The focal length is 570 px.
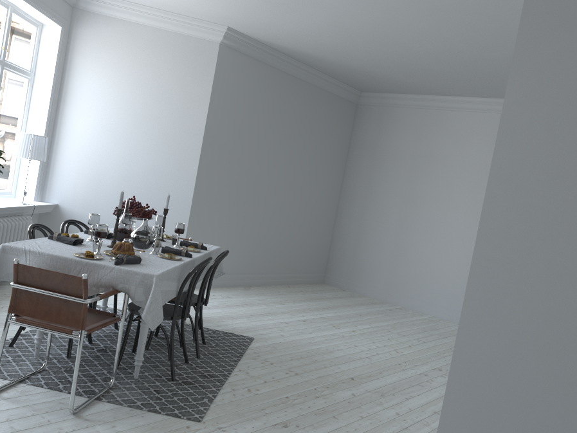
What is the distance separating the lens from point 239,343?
17.6 feet

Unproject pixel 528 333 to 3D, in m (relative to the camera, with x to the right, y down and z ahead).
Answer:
(0.73, 0.35, 1.73)

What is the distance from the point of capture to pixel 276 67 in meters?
8.04

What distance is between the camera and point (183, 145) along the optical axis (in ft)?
23.5

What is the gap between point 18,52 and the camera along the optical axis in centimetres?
623

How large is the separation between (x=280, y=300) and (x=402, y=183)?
2963 mm

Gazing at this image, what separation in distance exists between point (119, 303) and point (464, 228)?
5155 millimetres

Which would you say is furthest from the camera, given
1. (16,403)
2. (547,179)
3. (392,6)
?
(392,6)

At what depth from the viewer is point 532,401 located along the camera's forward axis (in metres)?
1.71

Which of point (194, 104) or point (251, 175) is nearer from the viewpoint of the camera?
point (194, 104)

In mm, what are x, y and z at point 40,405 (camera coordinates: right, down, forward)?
(-1468, 1114, 3366)

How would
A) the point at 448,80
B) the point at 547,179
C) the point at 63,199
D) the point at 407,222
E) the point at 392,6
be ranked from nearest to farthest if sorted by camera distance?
the point at 547,179, the point at 392,6, the point at 63,199, the point at 448,80, the point at 407,222

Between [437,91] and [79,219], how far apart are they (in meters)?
5.36

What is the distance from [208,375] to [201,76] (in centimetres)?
409

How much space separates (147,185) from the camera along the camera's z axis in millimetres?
7100

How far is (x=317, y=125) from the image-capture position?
357 inches

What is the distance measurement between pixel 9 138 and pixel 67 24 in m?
1.49

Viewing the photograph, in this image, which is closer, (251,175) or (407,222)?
(251,175)

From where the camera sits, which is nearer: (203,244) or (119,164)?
(203,244)

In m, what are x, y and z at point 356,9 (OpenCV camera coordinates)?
(0.66, -2.01, 5.56)

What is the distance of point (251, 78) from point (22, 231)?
3.51 m

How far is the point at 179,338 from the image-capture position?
4.50 m

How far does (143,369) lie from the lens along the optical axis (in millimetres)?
4235
